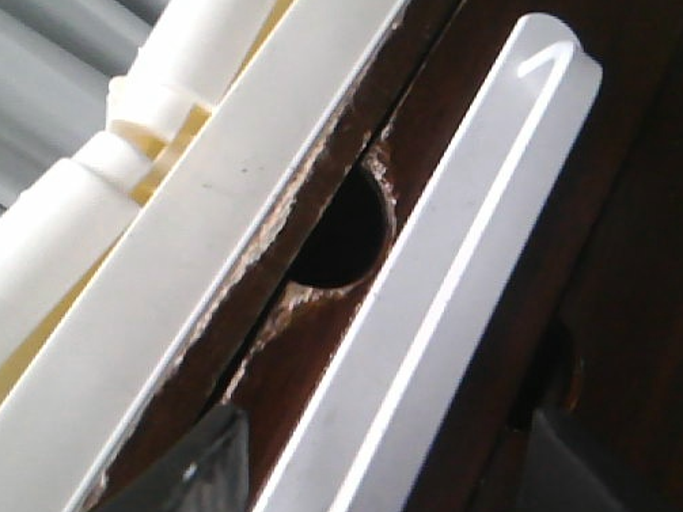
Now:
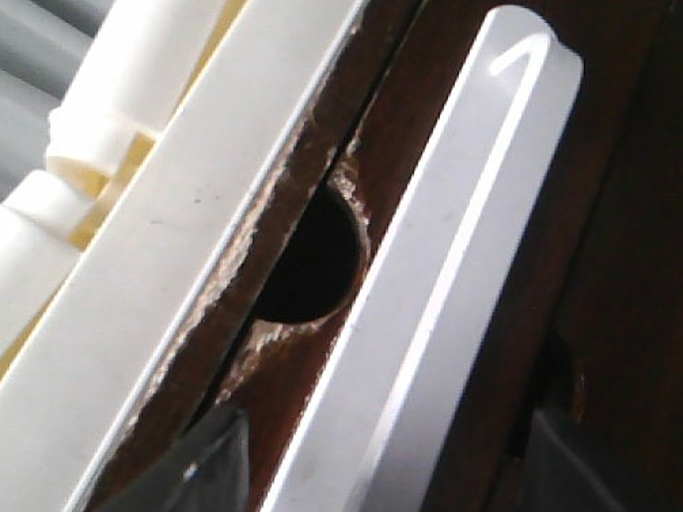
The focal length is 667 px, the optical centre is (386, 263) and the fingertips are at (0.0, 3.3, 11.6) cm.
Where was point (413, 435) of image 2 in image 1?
[423, 396]
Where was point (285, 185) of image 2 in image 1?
[324, 162]
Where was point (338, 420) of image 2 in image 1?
[358, 378]
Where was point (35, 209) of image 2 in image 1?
[101, 165]
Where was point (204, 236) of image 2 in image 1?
[248, 203]
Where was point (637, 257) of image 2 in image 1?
[640, 254]
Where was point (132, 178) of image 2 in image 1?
[187, 146]
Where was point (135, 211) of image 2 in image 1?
[189, 175]
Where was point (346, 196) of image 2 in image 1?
[378, 177]
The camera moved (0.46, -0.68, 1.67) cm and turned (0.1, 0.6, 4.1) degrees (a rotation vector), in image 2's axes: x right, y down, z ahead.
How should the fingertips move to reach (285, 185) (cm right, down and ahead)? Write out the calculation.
In image 1: (324, 162)
Lens distortion: small
With the camera's turn undone = (324, 162) rotated by (-0.1, -0.6, -4.1) degrees = (310, 168)
Shift in x = 310 − 285 = 25 px
Pixels from centre = 310 − 386 = -76 px
Depth = (focal length × move right − pixels from centre × move ahead) ÷ shift = (667 × 0.46 − (-76) × 1.67) ÷ 25 = (306.82 − (-126.92)) ÷ 25 = 433.74 ÷ 25 = 17.3 cm
Right of the camera = (x − centre x) × depth ÷ focal length = (285 − 386) × 17.3 ÷ 667 = -2.6 cm
Down from the camera = (y − centre y) × depth ÷ focal length = (185 − 263) × 17.3 ÷ 667 = -2.0 cm
From the fingertips = (right, down, depth) − fingertips = (-2.6, -2.0, 17.3) − (0.0, 3.3, 11.6) = (-2.6, -5.3, 5.7) cm
Is that point where the fingertips would close? no
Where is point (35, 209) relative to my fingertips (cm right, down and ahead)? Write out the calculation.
In image 1: (101, 165)
Lens distortion: small
With the camera's turn undone = (101, 165) rotated by (-0.1, -0.6, -4.1) degrees = (86, 187)
Shift in x = 86 − 35 = 51 px
Pixels from centre = 86 − 386 = -300 px
Depth = (focal length × move right − pixels from centre × move ahead) ÷ shift = (667 × 0.46 − (-300) × 1.67) ÷ 51 = (306.82 − (-501)) ÷ 51 = 807.82 ÷ 51 = 15.8 cm
Right of the camera = (x − centre x) × depth ÷ focal length = (35 − 386) × 15.8 ÷ 667 = -8.3 cm
Down from the camera = (y − centre y) × depth ÷ focal length = (209 − 263) × 15.8 ÷ 667 = -1.3 cm
From the fingertips = (right, down, depth) − fingertips = (-8.3, -1.3, 15.8) − (0.0, 3.3, 11.6) = (-8.3, -4.6, 4.2) cm
Is that point where the fingertips would close? no
